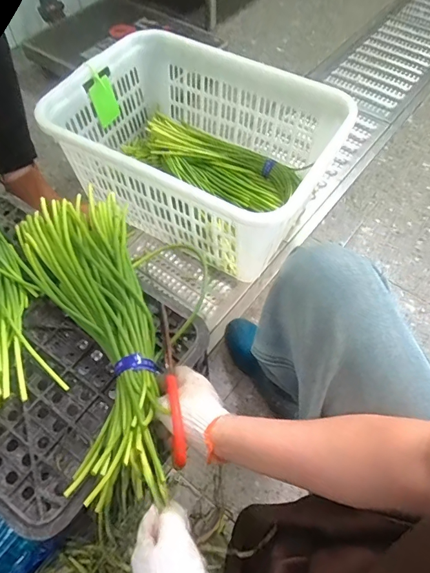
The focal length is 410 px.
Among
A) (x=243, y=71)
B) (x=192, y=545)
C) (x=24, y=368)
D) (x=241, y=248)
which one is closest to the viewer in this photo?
(x=192, y=545)

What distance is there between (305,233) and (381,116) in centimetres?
56.8

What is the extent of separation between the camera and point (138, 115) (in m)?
1.12

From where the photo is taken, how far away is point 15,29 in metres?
1.41

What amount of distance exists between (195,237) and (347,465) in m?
0.60

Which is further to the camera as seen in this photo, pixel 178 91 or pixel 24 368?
pixel 178 91

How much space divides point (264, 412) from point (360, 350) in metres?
0.43

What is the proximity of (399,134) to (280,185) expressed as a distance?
18.79 inches

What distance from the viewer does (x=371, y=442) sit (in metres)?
0.35

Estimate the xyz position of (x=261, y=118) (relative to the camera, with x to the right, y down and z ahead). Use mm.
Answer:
(114, -408, 1006)

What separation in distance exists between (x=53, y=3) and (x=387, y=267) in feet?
4.46

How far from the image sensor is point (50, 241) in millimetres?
642

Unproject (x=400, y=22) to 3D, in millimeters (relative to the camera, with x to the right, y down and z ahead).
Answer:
(724, -1028, 1615)

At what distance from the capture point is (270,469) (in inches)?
15.82

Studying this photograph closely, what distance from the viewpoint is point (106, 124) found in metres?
1.01

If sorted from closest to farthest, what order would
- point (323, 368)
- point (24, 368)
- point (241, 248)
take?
point (323, 368) < point (24, 368) < point (241, 248)

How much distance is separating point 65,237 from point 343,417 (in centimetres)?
48.1

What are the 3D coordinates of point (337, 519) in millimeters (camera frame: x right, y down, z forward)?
(110, 209, 371)

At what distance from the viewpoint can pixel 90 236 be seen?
642 mm

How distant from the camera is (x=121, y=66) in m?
1.03

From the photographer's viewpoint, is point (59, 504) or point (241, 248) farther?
point (241, 248)

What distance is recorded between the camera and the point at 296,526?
407mm

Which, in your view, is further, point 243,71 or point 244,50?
point 244,50
